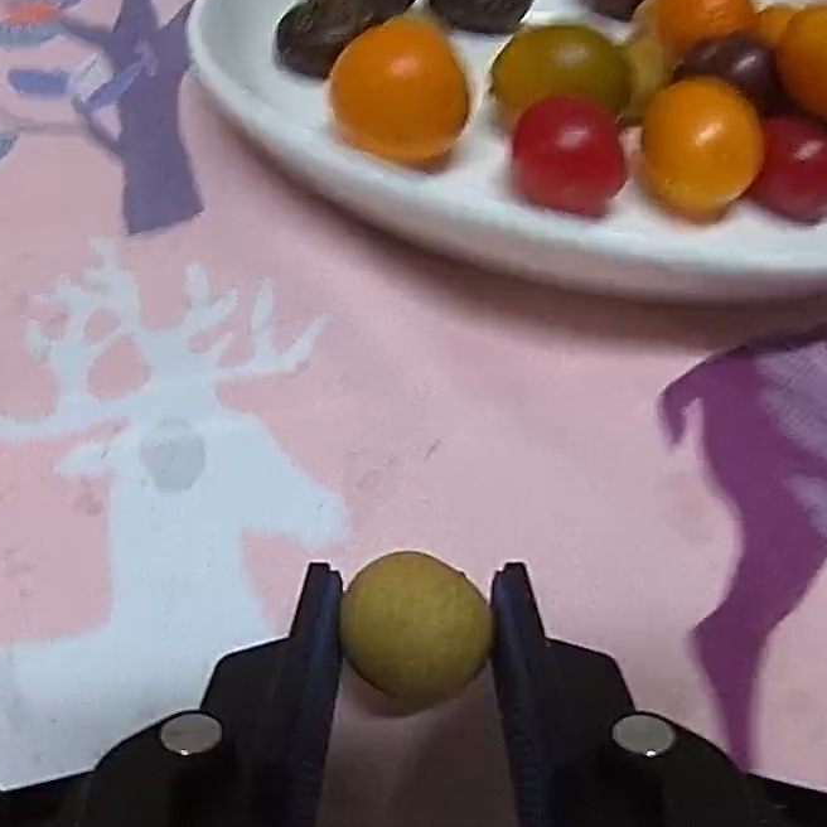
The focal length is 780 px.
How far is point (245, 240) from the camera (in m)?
0.191
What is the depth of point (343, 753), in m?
0.120
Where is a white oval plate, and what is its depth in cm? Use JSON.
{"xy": [462, 208], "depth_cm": 15.0}
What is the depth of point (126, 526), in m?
0.142
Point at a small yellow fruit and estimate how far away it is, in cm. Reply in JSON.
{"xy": [412, 618], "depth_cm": 11.0}
